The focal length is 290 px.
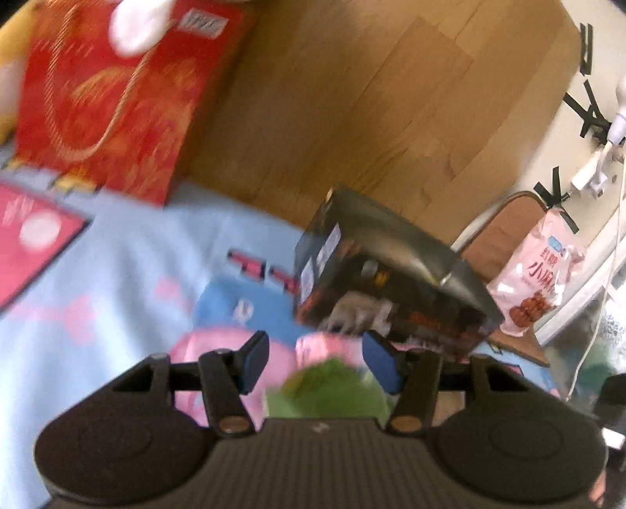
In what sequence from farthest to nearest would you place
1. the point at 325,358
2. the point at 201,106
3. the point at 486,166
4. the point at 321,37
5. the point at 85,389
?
the point at 486,166 → the point at 321,37 → the point at 201,106 → the point at 325,358 → the point at 85,389

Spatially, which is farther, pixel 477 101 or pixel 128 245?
pixel 477 101

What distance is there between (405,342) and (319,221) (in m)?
0.14

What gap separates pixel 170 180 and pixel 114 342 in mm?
159

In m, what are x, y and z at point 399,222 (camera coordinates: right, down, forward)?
(0.081, -0.049, 0.291)

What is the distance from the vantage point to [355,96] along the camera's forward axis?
0.29m

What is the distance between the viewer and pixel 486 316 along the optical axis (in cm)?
24.3

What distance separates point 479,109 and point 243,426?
15.77 inches

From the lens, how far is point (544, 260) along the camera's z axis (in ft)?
1.22

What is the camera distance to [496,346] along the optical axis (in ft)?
1.31

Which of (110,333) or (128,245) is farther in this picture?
(128,245)

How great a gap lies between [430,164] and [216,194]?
272mm

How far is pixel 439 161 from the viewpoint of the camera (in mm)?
348

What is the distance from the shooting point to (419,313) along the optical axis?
0.23m

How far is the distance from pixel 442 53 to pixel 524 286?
1.221ft

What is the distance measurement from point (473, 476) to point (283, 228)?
0.31m

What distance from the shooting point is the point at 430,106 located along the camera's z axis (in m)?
0.30

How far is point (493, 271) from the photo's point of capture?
475 mm

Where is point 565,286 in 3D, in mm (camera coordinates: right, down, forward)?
(481, 32, 422)

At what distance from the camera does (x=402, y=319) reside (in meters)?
0.23

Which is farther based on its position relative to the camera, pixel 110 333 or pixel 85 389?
pixel 110 333

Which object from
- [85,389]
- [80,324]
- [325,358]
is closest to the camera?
[85,389]

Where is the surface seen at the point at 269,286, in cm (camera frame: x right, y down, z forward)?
(-4.3, 1.4, 24.6)
